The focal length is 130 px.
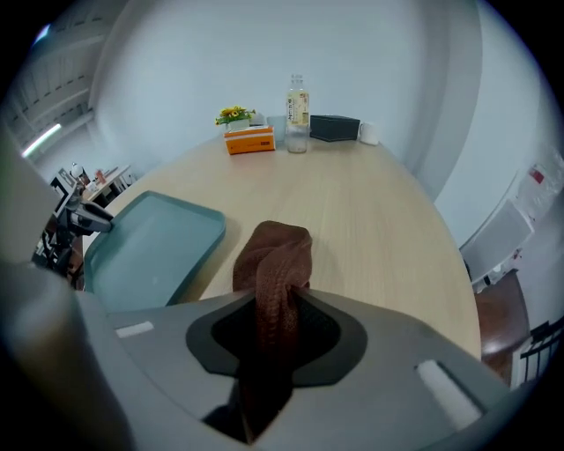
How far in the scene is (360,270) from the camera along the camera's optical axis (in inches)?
4.91

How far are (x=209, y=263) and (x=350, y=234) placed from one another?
0.18m

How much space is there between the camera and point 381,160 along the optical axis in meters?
0.35

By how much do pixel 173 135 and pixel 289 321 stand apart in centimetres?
162.1

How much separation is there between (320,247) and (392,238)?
0.353 ft

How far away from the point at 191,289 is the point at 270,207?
0.15 meters

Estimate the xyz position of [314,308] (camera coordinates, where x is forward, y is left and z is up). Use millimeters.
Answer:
(73, -21, -55)

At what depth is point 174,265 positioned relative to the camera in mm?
137

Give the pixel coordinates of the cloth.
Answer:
(278, 256)

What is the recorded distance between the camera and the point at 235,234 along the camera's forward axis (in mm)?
169

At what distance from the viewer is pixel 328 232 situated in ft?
0.54

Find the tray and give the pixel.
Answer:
(151, 247)

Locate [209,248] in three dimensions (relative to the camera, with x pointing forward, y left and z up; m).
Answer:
(0.145, 0.086, -0.032)

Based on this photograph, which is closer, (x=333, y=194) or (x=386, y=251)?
(x=386, y=251)

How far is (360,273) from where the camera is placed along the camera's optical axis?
123 millimetres

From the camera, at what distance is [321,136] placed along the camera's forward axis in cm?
49.0

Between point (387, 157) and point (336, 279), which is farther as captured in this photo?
point (387, 157)

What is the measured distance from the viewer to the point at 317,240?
0.16m
